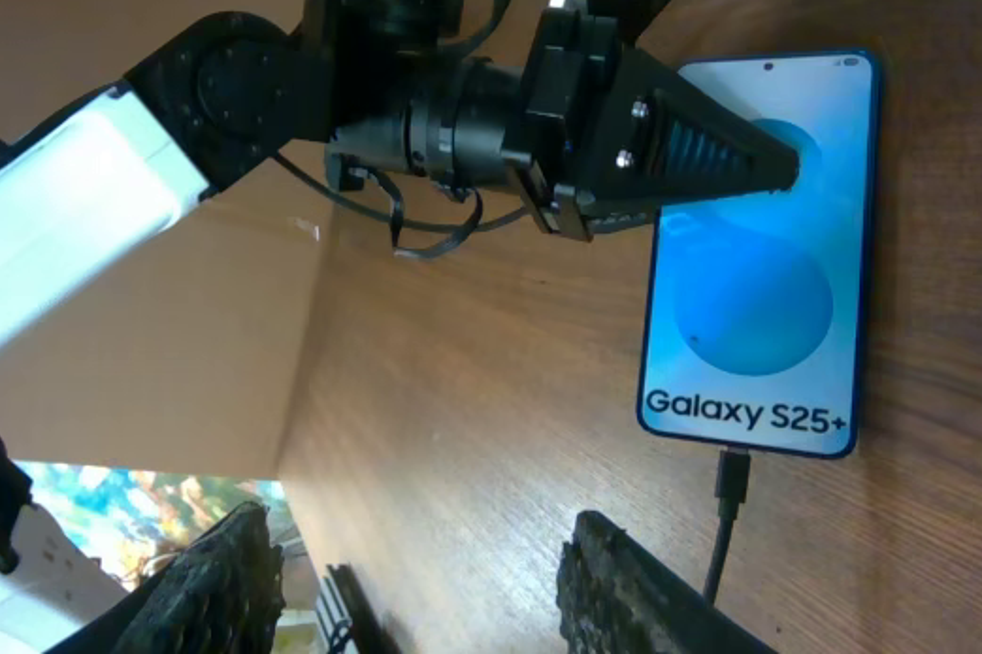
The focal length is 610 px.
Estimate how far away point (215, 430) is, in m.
0.907
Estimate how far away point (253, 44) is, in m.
0.240
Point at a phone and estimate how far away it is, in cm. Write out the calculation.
Pixel: (751, 370)
Endpoints: (745, 445), (774, 56)
Span in pixels = sqrt((774 - 745)**2 + (445 - 56)**2) = 390 px
Physical span ~ 16.6 cm
Depth = focal length * physical span / span in pixels = 610 * 16.6 / 390 = 26.0 cm
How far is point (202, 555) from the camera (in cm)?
7.4
